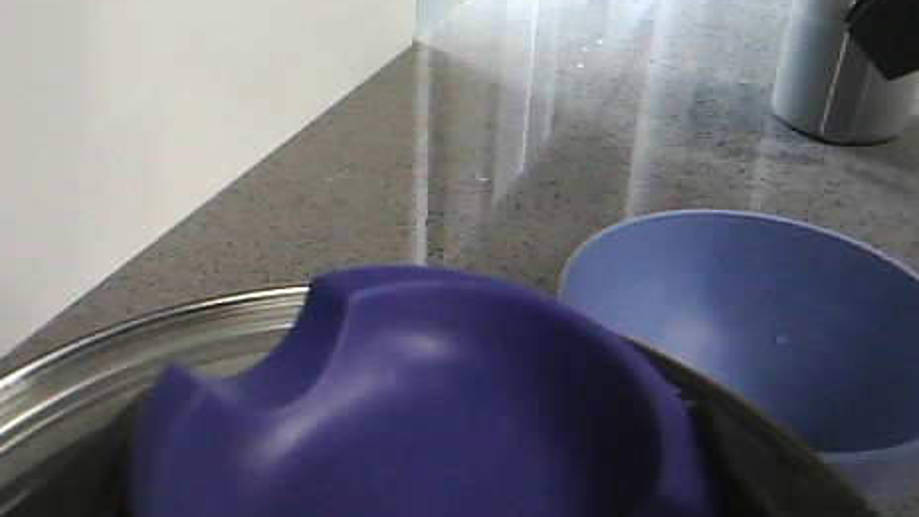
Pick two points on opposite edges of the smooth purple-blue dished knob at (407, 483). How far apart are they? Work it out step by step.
Physical span ≈ 5.6 cm
Edge pixels: (131, 483), (704, 483)
Apparent span = 704 − 131 = 573 px
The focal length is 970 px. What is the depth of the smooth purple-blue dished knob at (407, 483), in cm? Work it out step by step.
Distance = focal length × physical span ÷ apparent span = 970 × 5.6 ÷ 573 = 9.5 cm
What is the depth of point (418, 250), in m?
0.507
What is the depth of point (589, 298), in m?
0.393
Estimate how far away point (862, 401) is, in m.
0.401
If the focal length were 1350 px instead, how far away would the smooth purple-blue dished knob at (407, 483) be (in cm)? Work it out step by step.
Distance = focal length × physical span ÷ apparent span = 1350 × 5.6 ÷ 573 = 13.2 cm
